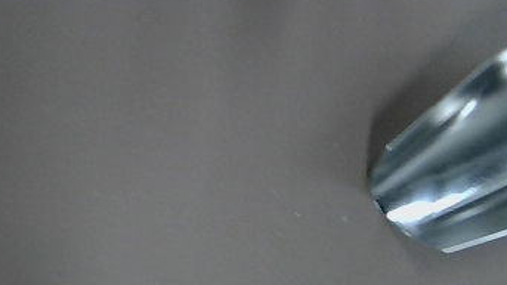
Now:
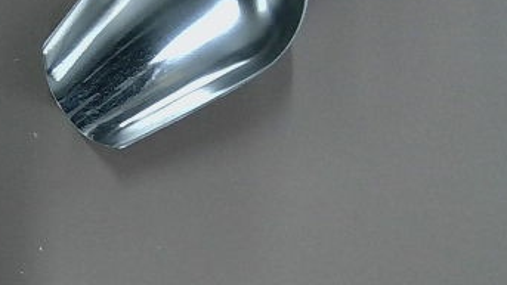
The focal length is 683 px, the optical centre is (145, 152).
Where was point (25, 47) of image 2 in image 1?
[345, 134]
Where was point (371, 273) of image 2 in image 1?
out of view
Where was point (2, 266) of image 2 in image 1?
out of view
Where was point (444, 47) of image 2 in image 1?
out of view
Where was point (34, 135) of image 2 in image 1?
[343, 221]
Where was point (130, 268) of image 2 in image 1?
out of view
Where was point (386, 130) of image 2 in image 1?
out of view
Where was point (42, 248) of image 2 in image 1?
out of view
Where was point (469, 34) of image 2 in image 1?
out of view
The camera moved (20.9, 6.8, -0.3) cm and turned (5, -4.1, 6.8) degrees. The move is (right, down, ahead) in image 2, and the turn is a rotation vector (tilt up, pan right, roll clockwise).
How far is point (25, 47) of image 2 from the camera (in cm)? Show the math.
In image 1: (345, 134)
Lens distortion: small
Without the rotation = (345, 134) rotated by (-5, 4.1, -6.8) degrees = (399, 167)
Parallax in x = 399 - 25 = 374 px
Pixels from centre = 399 - 145 = 254 px
Depth = (focal length · move right - pixels from centre · move ahead) / parallax = (683 · 20.9 - 254 · (-0.3)) / 374 = (14274.7 - (-76.2)) / 374 = 14350.9 / 374 = 38.4 cm
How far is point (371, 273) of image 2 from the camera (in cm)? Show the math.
In image 1: out of view, so can't triangulate
Estimated depth ≈ 37.9 cm
